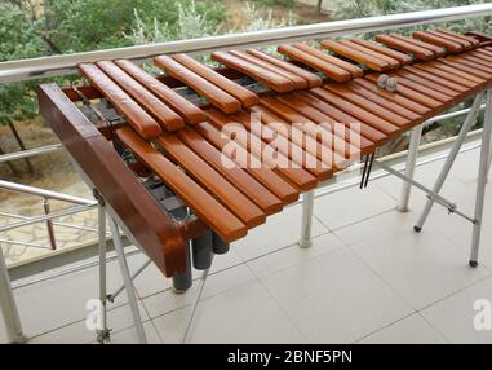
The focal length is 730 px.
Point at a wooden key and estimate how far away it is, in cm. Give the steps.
Position in the image: (185, 188)
Edge pixels: (118, 130), (240, 237)
Size in pixels = √((240 - 118)² + (237 - 130)²) = 162 px
Actual size ≈ 37.0 cm
Depth = focal length × actual size / size in pixels = 730 × 37.0 / 162 = 166.7 cm
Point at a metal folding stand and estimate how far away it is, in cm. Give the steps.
Position in the image: (479, 170)
Edge pixels: (470, 265), (490, 88)
Size in pixels = √((490 - 470)² + (265 - 88)²) = 178 px
Actual size ≈ 61.5 cm
Depth = focal length × actual size / size in pixels = 730 × 61.5 / 178 = 252.2 cm
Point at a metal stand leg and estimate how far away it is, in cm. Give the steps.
Position in the image: (482, 176)
Edge pixels: (473, 267), (491, 89)
Size in pixels = √((491 - 473)² + (267 - 89)²) = 179 px
Actual size ≈ 61.6 cm
Depth = focal length × actual size / size in pixels = 730 × 61.6 / 179 = 251.2 cm
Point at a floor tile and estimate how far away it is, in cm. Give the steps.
Position in the image: (233, 320)
Edge pixels: (154, 322), (288, 318)
Size in pixels = √((288 - 154)² + (322 - 318)²) = 134 px
Actual size ≈ 44.6 cm
Depth = focal length × actual size / size in pixels = 730 × 44.6 / 134 = 243.0 cm
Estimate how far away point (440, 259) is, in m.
2.734
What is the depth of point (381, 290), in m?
2.565
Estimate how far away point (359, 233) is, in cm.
285.0
